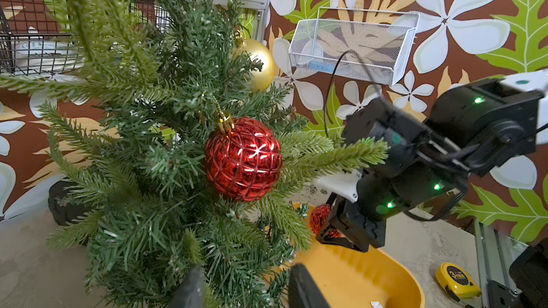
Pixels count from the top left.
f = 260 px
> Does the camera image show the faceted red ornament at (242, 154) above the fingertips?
Yep
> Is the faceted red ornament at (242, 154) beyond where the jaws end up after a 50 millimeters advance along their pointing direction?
Yep
